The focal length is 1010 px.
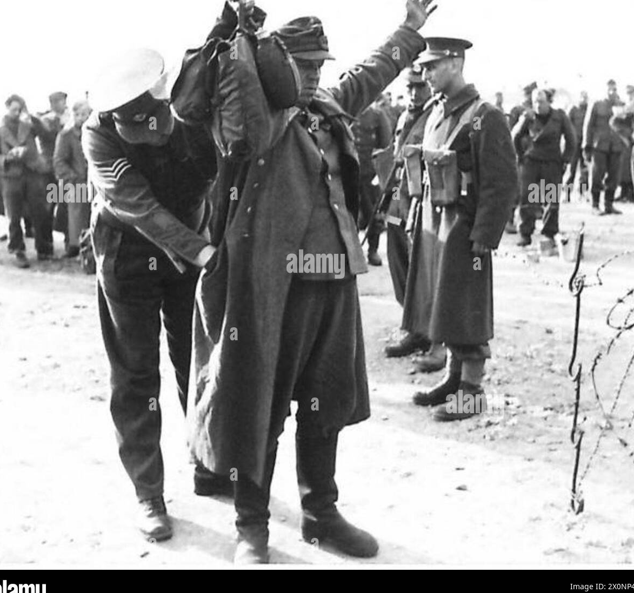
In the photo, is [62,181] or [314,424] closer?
[314,424]

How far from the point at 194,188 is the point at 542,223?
370 inches

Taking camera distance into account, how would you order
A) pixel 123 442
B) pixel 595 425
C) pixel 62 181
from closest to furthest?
pixel 123 442 → pixel 595 425 → pixel 62 181

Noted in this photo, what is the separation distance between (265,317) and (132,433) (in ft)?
3.38

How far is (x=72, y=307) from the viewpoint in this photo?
28.1 feet

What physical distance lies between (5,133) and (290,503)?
272 inches

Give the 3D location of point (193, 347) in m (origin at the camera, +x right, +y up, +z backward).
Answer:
(-0.47, -0.19, -3.86)

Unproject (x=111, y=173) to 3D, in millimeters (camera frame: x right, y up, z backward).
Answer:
(-795, 478, -3925)

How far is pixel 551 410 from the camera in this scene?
19.0ft

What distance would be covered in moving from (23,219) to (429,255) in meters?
6.92

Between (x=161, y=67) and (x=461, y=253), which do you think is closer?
(x=161, y=67)

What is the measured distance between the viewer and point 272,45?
11.0ft

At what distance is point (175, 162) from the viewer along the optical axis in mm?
4011

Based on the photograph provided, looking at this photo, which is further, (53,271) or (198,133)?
(53,271)

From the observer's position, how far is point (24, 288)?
9.40 meters

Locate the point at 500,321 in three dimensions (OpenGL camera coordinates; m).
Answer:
(1.43, -0.19, -7.93)

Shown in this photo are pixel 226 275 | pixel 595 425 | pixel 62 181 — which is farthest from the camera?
pixel 62 181

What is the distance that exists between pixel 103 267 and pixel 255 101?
3.76 ft

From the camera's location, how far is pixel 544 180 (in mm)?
11244

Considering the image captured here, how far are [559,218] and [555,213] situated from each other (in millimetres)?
1898

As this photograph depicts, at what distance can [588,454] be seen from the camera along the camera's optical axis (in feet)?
16.3

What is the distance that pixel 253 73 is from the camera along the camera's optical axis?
3336 mm

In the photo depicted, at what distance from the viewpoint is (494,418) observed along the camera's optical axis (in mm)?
5616
